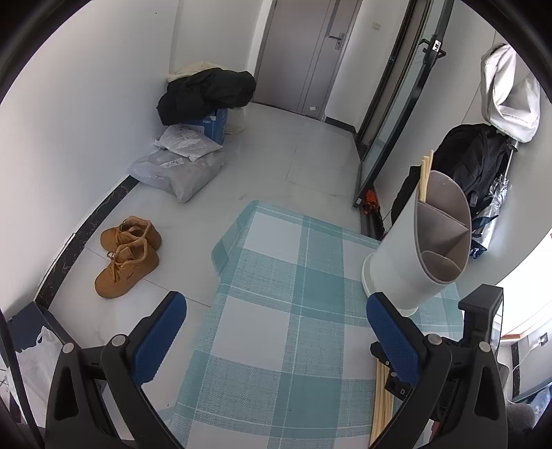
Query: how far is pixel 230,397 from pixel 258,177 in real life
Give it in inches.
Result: Roughly 41.7 in
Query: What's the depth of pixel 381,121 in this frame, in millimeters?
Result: Roughly 1228 mm
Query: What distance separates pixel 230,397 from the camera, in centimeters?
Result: Roughly 15.7 cm
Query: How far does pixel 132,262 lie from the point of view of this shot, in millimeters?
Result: Roughly 546 mm
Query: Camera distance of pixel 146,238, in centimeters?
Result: Roughly 62.3 cm
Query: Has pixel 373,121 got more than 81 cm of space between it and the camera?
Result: Yep
